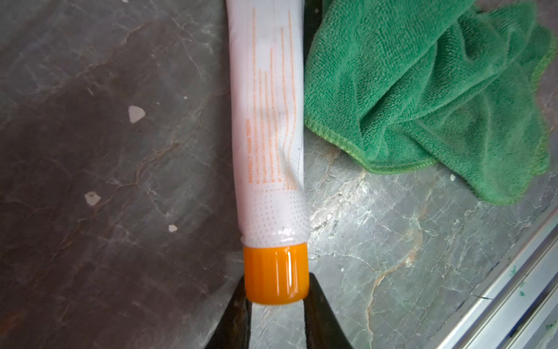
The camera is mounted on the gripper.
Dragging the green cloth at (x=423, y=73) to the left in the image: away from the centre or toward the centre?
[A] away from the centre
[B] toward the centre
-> B
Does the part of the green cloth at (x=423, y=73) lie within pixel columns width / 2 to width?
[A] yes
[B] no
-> A
